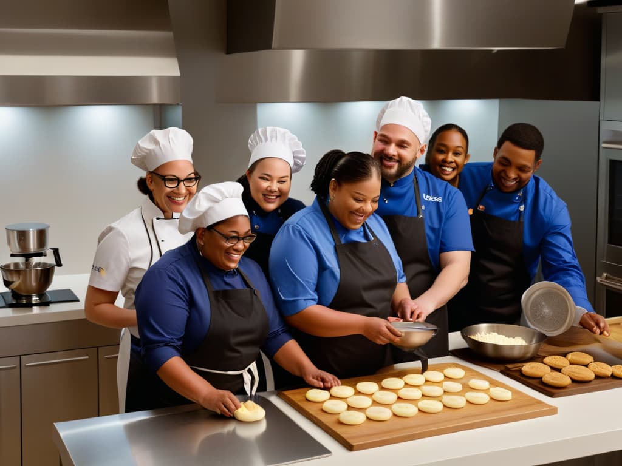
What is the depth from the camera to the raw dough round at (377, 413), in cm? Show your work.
Opposite edges: (365, 413), (392, 413)
Real size across the line of sight ≈ 6.7 cm
Apparent size = 392 − 365 = 27 px
Focal length ≈ 760 px
Distance from the camera = focal length × real size / apparent size = 760 × 6.7 / 27 = 188.6 cm
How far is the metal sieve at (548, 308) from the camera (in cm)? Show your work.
Opposite edges: (549, 281), (549, 336)
Real size across the line of sight ≈ 18.0 cm
Apparent size = 336 − 281 = 55 px
Distance from the camera = focal length × real size / apparent size = 760 × 18.0 / 55 = 248.7 cm
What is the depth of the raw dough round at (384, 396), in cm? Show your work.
Opposite edges: (372, 395), (397, 399)
Real size across the line of sight ≈ 6.5 cm
Apparent size = √((397 − 372)² + (399 − 395)²) = 25 px
Distance from the camera = focal length × real size / apparent size = 760 × 6.5 / 25 = 197.6 cm
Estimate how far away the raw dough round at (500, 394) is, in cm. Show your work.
Opposite edges: (488, 391), (512, 397)
Real size across the line of sight ≈ 6.3 cm
Apparent size = √((512 − 488)² + (397 − 391)²) = 25 px
Distance from the camera = focal length × real size / apparent size = 760 × 6.3 / 25 = 191.5 cm
